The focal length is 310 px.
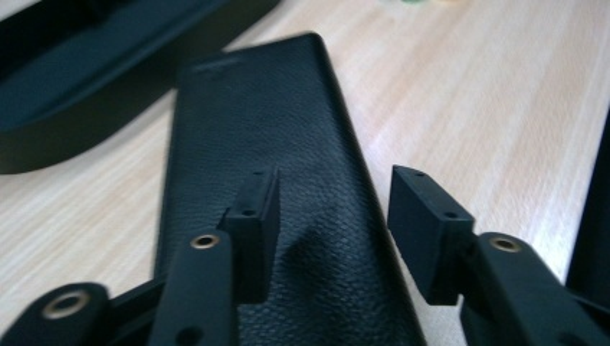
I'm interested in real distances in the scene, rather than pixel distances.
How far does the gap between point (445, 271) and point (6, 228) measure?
209 millimetres

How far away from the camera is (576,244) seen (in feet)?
0.399

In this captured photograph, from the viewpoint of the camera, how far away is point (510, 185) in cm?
14.0

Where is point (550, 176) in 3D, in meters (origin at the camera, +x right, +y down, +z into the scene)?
(0.110, 0.001, 0.140)

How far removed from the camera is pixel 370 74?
196 millimetres

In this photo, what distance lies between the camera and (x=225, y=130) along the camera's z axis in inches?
6.19

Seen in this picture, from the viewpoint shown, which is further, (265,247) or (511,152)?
(511,152)

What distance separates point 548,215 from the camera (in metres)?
0.130

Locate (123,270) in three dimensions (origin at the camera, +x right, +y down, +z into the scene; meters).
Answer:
(-0.082, 0.044, 0.140)

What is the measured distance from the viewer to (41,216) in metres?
0.164

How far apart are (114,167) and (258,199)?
138 mm

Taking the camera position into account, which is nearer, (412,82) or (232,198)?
(232,198)

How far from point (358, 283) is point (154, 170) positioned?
12.8 cm

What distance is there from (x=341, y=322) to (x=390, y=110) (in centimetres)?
11.9

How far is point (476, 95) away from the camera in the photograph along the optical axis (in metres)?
0.174

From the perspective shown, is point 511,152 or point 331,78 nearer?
point 511,152

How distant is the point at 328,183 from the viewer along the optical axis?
0.130 metres
